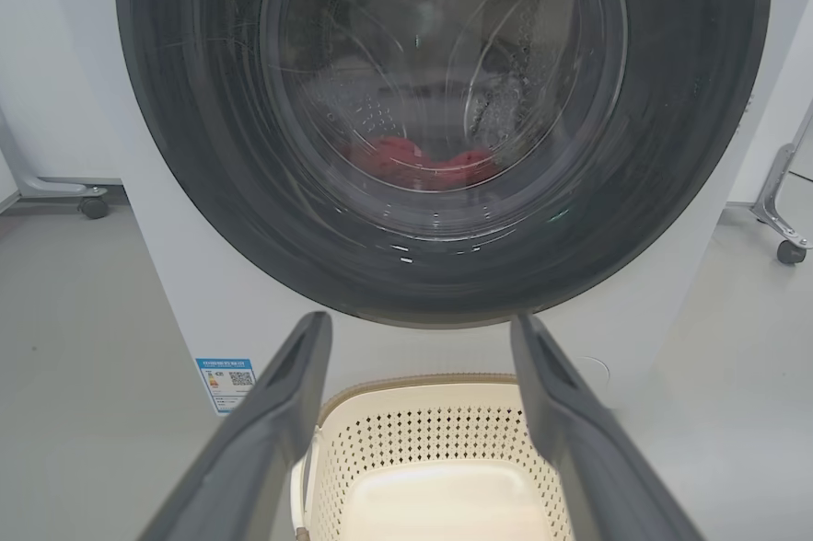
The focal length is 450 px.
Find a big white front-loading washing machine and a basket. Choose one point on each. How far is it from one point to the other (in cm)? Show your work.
Big white front-loading washing machine: at (423, 109), depth ≈ 44.4 cm
Basket: at (426, 498), depth ≈ 53.8 cm
Gap in the image plane ≈ 43.1 cm
Depth gap = 53.8 - 44.4 = 9.4 cm
Straight-line distance = √(gap in the image plane² + depth gap²) = √(43.1² + 9.4²) = 44.1 cm
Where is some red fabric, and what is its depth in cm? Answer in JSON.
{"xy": [394, 160], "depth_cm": 48.2}
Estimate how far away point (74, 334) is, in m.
0.747
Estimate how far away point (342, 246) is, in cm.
41.8
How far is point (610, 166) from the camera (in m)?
0.391
